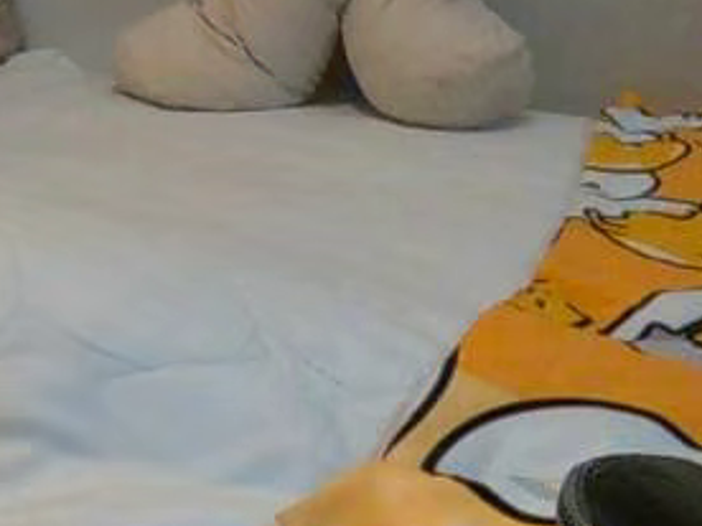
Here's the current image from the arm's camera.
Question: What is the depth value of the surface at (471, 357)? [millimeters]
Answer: 534

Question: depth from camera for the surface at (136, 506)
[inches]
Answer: 16.2

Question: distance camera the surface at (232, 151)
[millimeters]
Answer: 962

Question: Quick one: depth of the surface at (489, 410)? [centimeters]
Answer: 49.4

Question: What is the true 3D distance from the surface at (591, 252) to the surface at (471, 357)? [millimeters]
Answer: 241

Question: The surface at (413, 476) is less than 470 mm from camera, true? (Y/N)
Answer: Y

